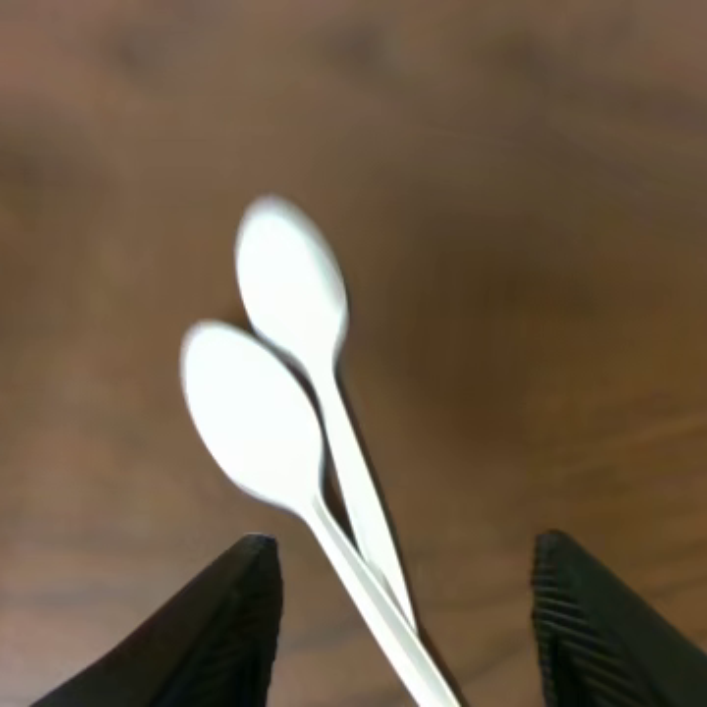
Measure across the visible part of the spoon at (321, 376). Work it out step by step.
Real size ≈ 16.0 cm
Opposite edges: (262, 198), (398, 608)
Size in pixels = √((398 - 262)² + (608 - 198)²) = 432 px
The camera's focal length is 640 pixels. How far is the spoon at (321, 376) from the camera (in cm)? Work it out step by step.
Distance = focal length · real size / size in pixels = 640 · 16.0 / 432 = 23.7 cm
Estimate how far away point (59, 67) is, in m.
0.255
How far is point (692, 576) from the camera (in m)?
0.230
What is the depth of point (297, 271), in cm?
24.1
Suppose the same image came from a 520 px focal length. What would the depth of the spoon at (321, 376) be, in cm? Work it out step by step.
Distance = focal length · real size / size in pixels = 520 · 16.0 / 432 = 19.3 cm
